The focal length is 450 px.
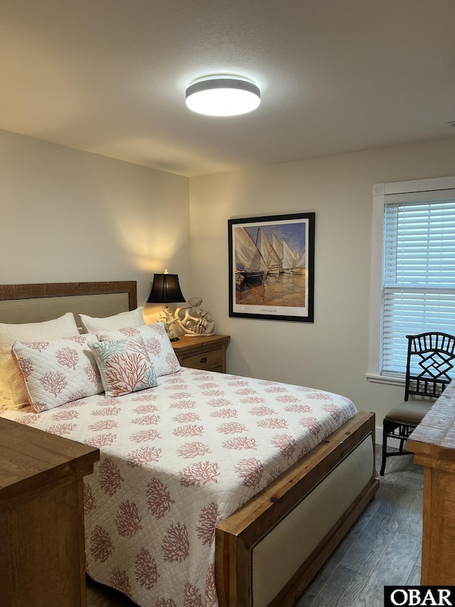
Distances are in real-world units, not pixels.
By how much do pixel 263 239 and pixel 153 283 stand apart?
1.14 metres

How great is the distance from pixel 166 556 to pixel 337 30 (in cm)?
228

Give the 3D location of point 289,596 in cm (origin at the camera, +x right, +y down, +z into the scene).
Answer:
(27, 128, 195)

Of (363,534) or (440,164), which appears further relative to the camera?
(440,164)

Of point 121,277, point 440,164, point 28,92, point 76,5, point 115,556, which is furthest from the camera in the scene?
point 121,277

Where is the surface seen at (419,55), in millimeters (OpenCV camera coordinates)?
(898, -1158, 2092)

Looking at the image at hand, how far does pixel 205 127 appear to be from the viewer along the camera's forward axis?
10.1ft

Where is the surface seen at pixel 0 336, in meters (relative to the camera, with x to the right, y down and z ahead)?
(-1.40, 0.21, 2.76)

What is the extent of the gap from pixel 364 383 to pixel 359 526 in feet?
4.90

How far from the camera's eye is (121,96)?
8.40 feet

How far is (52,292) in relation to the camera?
3.42 metres

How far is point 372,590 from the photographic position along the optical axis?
2.07 m

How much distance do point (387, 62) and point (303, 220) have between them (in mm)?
1975

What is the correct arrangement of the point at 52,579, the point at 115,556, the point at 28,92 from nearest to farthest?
the point at 52,579, the point at 115,556, the point at 28,92

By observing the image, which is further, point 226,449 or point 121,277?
point 121,277

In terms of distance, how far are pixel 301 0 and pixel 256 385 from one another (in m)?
2.26

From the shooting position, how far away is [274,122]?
3008 mm

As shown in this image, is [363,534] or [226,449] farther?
[363,534]

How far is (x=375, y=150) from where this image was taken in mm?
3701

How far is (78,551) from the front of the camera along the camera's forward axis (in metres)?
1.14

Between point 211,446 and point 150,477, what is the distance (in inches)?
12.3

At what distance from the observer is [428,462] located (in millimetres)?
1108

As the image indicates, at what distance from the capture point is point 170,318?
4.54 m
